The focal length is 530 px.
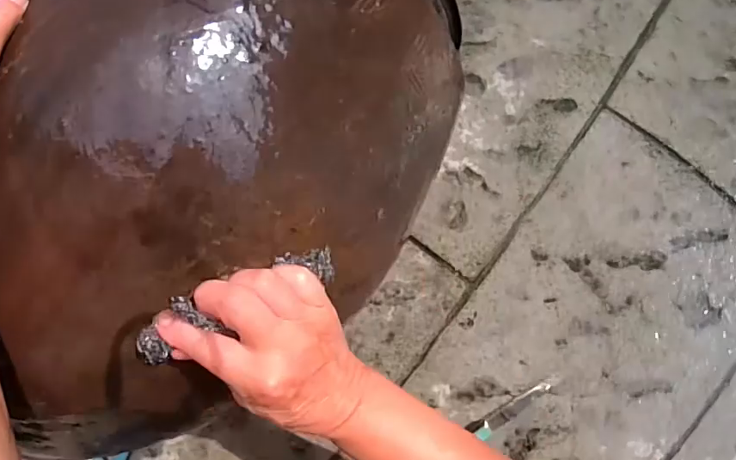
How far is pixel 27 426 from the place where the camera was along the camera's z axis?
318 millimetres

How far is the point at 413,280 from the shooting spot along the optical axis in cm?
62.3

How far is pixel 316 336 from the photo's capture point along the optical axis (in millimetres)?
293

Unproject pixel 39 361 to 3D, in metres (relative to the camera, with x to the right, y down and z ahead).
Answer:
(-0.214, 0.077, 0.288)

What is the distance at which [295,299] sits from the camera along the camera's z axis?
285mm

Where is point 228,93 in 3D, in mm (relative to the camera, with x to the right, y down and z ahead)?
(-74, -78, 280)

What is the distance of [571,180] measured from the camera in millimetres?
594

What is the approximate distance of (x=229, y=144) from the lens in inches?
11.07

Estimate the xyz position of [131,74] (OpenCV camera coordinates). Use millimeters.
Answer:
(-123, -92, 261)

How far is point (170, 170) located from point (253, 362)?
11.4 centimetres

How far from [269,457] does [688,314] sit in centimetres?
54.8

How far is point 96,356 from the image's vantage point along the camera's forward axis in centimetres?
29.3

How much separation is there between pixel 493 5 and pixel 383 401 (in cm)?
58.0

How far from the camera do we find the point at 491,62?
658mm

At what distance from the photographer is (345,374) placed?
1.034ft
